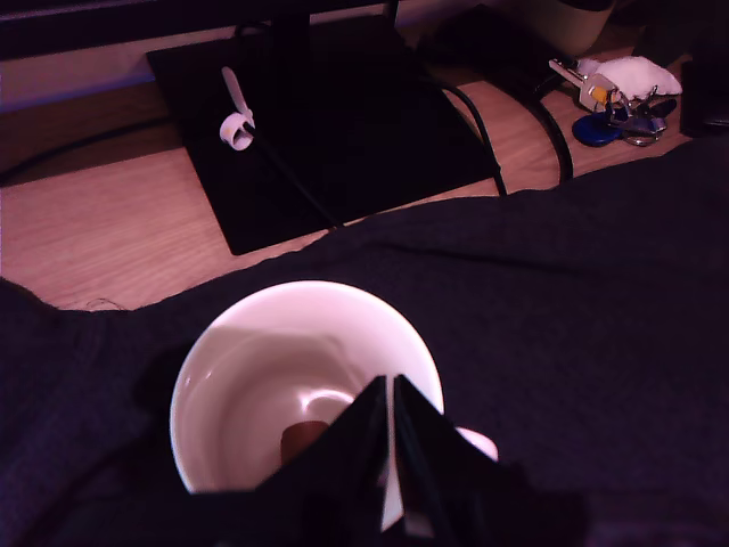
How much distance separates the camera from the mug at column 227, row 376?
about 6.9 inches
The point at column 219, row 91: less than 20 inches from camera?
yes
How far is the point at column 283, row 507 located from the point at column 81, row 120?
about 13.2 inches
